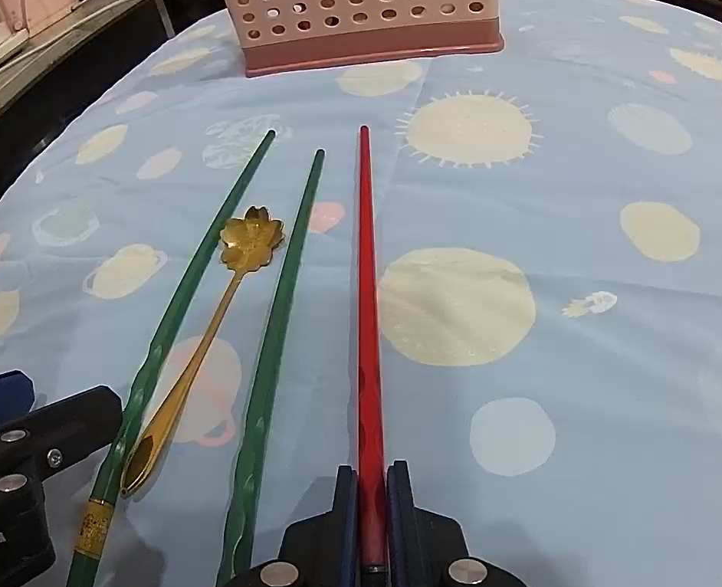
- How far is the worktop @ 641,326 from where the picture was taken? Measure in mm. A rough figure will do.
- Around 140 mm.
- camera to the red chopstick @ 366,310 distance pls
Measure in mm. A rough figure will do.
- I'd say 159 mm.
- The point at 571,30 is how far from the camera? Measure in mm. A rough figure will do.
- Close to 311 mm.
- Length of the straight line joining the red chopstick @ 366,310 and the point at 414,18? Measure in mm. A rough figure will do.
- Somewhere around 228 mm.
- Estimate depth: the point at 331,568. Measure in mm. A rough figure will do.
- The camera is 73 mm from the point at 331,568.
